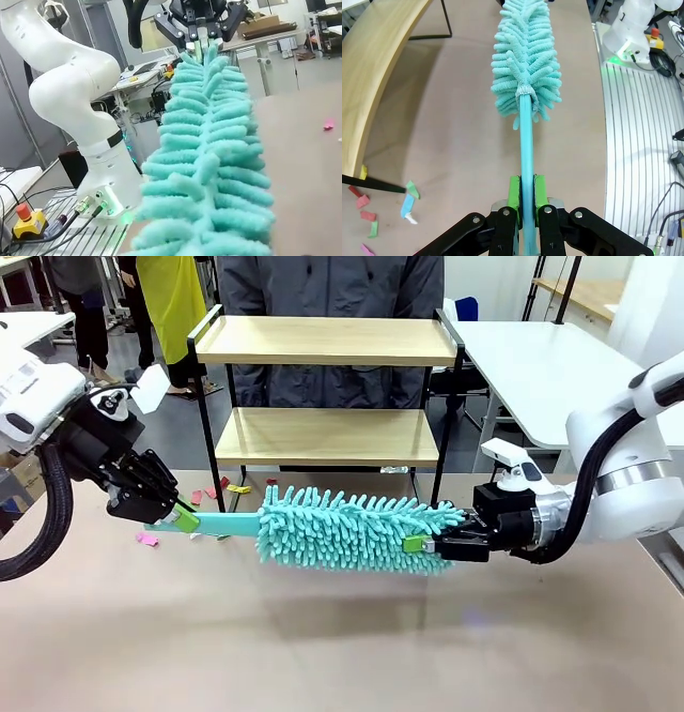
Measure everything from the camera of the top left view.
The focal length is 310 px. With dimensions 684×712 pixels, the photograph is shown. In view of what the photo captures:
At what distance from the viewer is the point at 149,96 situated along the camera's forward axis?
2339 mm

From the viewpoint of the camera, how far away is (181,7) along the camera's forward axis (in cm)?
42.3

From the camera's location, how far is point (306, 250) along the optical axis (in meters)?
0.305

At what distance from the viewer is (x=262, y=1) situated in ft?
17.525

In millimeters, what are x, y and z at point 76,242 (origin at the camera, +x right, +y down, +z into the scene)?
(-239, 280, 700)

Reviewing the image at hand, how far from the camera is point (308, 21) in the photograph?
16.979 feet

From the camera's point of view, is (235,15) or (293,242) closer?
(293,242)

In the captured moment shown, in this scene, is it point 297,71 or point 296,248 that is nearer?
point 296,248

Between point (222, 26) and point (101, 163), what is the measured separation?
1.509 ft

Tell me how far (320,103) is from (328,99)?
3.3cm

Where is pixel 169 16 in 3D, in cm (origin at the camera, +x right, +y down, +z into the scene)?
(-0.4, -16.4, 42.9)

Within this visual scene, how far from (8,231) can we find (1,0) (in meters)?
0.639

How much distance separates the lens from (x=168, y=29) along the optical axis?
41.0 centimetres

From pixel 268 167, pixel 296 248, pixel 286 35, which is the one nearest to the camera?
pixel 296 248

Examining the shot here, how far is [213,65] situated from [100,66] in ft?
1.643

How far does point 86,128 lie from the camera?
0.682 meters

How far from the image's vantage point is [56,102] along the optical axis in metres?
0.623

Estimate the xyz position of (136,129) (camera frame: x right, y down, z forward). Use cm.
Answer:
(-26.9, 0.9, 235.6)

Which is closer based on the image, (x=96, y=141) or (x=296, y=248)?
(x=296, y=248)

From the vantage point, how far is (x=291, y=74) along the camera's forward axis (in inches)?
156.93

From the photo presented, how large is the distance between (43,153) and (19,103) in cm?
76.0

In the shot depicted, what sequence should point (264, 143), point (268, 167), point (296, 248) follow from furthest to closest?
point (264, 143) > point (268, 167) > point (296, 248)

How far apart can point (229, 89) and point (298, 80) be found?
3.864 meters
